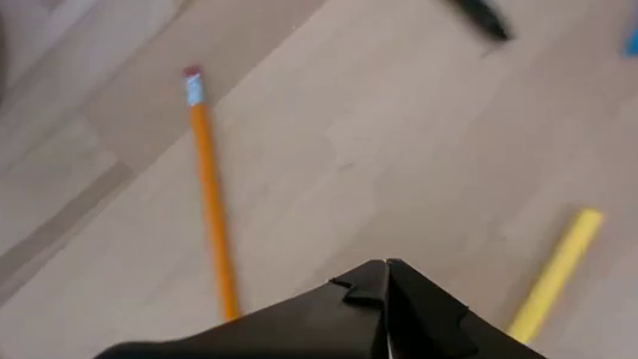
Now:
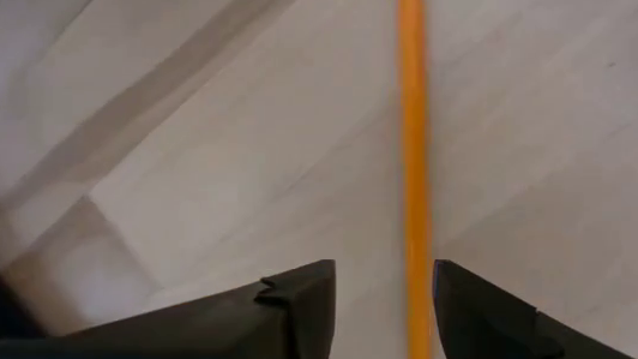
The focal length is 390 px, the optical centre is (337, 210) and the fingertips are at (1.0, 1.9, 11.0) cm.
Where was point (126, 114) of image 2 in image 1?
[14, 264]
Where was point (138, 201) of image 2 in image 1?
[21, 328]
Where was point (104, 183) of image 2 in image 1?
out of view
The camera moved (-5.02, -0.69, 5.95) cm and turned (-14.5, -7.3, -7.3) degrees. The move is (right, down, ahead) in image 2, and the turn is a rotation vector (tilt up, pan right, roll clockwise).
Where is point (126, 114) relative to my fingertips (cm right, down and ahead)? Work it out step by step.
Match in image 1: (14, 264)
Lens distortion: small, but the point shifts too little to triangulate reliably
Depth by eye ≈ 12.3 cm
Right of the camera = (x − centre x) × depth / focal length = (126 − 337) × 12.3 / 390 = -6.7 cm
Down from the camera = (y − centre y) × depth / focal length = (114 − 210) × 12.3 / 390 = -3.0 cm
From the fingertips = (right, down, depth) − fingertips = (-6.7, -3.0, 12.3) − (1.0, 1.9, 11.0) = (-7.7, -4.9, 1.3) cm
If I closed now, would that point be between the fingertips? no
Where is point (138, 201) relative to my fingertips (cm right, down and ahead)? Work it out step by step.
Match in image 1: (21, 328)
Lens distortion: small, but the point shifts too little to triangulate reliably
Depth by eye ≈ 12.7 cm
Right of the camera = (x − centre x) × depth / focal length = (138 − 337) × 12.7 / 390 = -6.5 cm
Down from the camera = (y − centre y) × depth / focal length = (201 − 210) × 12.7 / 390 = -0.3 cm
From the fingertips = (right, down, depth) − fingertips = (-6.5, -0.3, 12.7) − (1.0, 1.9, 11.0) = (-7.5, -2.2, 1.7) cm
If I closed now, would that point be between the fingertips? no
